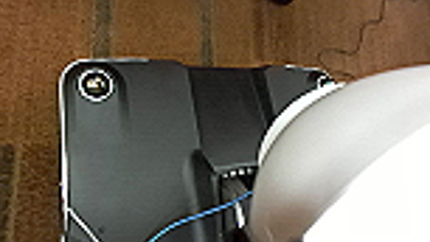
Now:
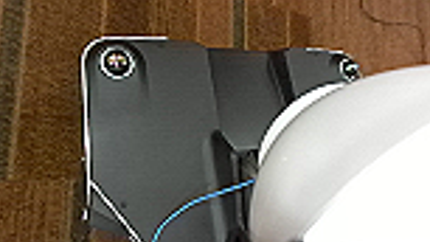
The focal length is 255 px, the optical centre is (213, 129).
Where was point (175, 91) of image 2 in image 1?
[155, 112]
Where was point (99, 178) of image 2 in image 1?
[77, 204]
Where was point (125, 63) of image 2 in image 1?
[103, 85]
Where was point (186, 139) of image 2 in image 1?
[167, 160]
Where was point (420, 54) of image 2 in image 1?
[394, 67]
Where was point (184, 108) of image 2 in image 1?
[164, 129]
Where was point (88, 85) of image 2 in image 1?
[66, 108]
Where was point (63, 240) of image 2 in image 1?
out of view
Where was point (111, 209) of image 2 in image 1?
[88, 235]
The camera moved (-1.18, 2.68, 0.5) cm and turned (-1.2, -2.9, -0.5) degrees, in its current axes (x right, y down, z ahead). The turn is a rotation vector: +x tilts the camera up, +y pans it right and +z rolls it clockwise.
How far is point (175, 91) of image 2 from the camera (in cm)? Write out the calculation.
Same point in image 1: (155, 112)
Lens distortion: small
Without the rotation = (155, 112) rotated by (1.2, 2.9, 0.5) degrees = (169, 106)
Shift in y = 106 - 91 = 15 px
Pixels from centre = 106 - 129 = -23 px
Depth = (focal length · move down - pixels from centre · move ahead) / shift = (255 · 2.68 - (-23) · 0.5) / 15 = (683.4 - (-11.5)) / 15 = 694.9 / 15 = 46.3 cm
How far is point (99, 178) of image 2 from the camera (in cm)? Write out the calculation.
Same point in image 1: (77, 204)
Lens distortion: small
Without the rotation = (77, 204) rotated by (1.2, 2.9, 0.5) degrees = (93, 195)
Shift in y = 195 - 178 = 17 px
Pixels from centre = 195 - 129 = 66 px
Depth = (focal length · move down - pixels from centre · move ahead) / shift = (255 · 2.68 - 66 · 0.5) / 17 = (683.4 - 33) / 17 = 650.4 / 17 = 38.3 cm
